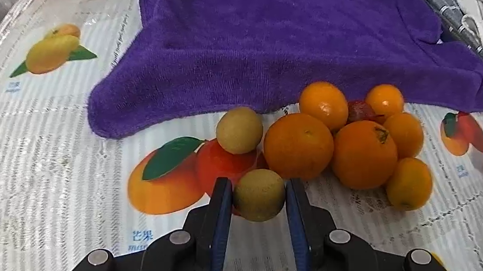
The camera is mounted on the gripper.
* **width across the yellow-green fruit at [240, 124] (m):** 0.027
* **the yellow-green fruit at [240, 124] or the purple towel at [285, 32] in front:** yellow-green fruit
